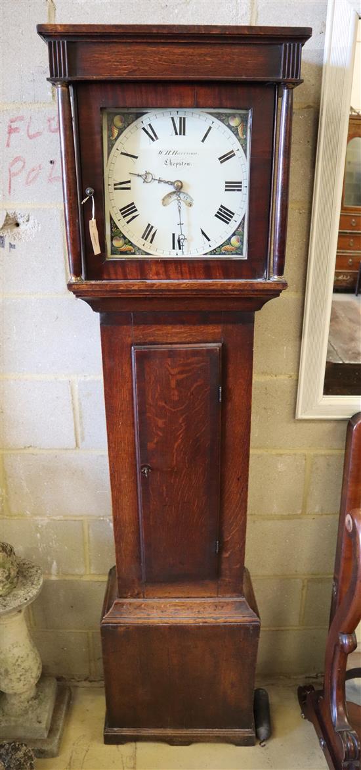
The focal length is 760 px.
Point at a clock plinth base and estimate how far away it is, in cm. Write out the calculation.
Location: (180, 669)
Edge pixels: (104, 663), (254, 671)
Size in pixels = sqrt((254 - 104)^2 + (671 - 663)^2) = 150 px
True size ≈ 44.5 cm
Depth = focal length * true size / size in pixels = 760 * 44.5 / 150 = 225.5 cm
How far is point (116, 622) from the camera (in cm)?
216.8
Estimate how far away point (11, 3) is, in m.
1.984
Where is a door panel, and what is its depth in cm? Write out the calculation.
Location: (178, 459)
Edge pixels: (176, 346), (178, 579)
Size in pixels = sqrt((178 - 176)^2 + (579 - 346)^2) = 233 px
True size ≈ 62.8 cm
Depth = focal length * true size / size in pixels = 760 * 62.8 / 233 = 204.8 cm
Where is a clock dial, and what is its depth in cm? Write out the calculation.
Location: (176, 183)
Edge pixels: (171, 257), (180, 111)
Size in pixels = sqrt((180 - 171)^2 + (257 - 111)^2) = 146 px
True size ≈ 34.8 cm
Depth = focal length * true size / size in pixels = 760 * 34.8 / 146 = 181.2 cm
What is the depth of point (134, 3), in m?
1.977
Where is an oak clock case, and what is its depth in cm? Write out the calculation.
Location: (177, 342)
Edge pixels: (172, 30), (183, 742)
Size in pixels = sqrt((183 - 172)^2 + (742 - 30)^2) = 712 px
True size ≈ 177.9 cm
Depth = focal length * true size / size in pixels = 760 * 177.9 / 712 = 189.9 cm
